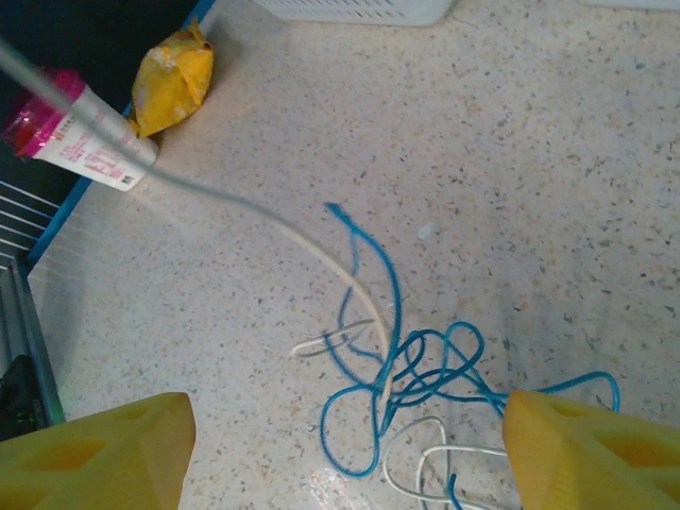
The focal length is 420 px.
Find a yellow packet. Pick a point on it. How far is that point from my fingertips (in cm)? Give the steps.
Where the fingertips would meet: at (347, 413), depth ≈ 9.3 cm
Yellow packet: at (171, 74), depth ≈ 39.9 cm
Forward = object depth - fingertip depth = 39.9 - 9.3 = 30.6 cm
Right of the fingertips ≈ -16.6 cm
Down from the fingertips ≈ -21.3 cm
Distance = √(forward² + right² + down²) = √(30.6² + (-16.6)² + (-21.3)²) = 40.8 cm
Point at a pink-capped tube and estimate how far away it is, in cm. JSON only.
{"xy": [86, 143], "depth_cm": 38.5}
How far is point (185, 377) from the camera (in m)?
0.28
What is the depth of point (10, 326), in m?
0.49
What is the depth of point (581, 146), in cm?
19.2
